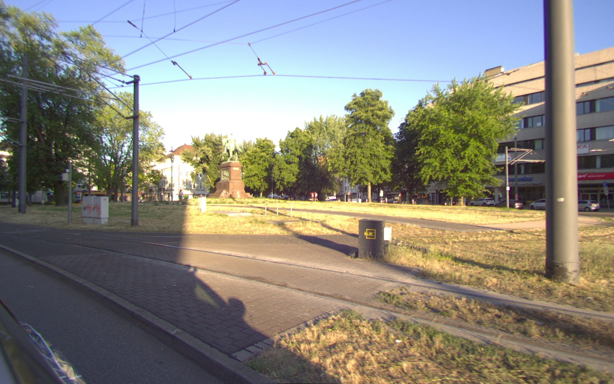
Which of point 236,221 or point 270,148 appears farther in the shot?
point 270,148

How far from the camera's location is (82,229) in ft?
49.2

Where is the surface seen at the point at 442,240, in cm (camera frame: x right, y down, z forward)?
(483, 165, 1100)

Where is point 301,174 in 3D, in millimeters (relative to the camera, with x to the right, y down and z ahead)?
(-198, -3259, 63842)

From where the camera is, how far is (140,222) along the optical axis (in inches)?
652

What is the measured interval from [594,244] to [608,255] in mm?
5034

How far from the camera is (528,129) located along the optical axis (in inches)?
2175

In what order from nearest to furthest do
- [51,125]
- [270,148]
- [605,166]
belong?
[51,125], [605,166], [270,148]

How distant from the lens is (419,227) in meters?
14.8

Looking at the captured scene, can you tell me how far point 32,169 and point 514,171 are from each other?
76.0 metres

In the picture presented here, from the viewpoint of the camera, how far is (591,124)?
45.5 m

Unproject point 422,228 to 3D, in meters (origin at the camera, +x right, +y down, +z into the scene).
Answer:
(5.51, 1.65, 14.60)

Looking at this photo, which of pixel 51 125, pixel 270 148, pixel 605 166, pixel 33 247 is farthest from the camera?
pixel 270 148

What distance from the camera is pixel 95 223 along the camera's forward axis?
54.3 feet

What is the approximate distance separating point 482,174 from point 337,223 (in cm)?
3202

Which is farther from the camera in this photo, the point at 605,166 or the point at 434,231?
the point at 605,166

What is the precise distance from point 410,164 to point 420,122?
905cm

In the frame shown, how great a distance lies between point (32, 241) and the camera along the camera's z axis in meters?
11.3

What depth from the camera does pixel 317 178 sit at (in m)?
66.2

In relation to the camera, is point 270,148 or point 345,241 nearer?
point 345,241

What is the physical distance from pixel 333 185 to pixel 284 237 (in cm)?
6105

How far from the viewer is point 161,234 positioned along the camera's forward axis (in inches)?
519

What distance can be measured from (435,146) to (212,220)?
106 feet
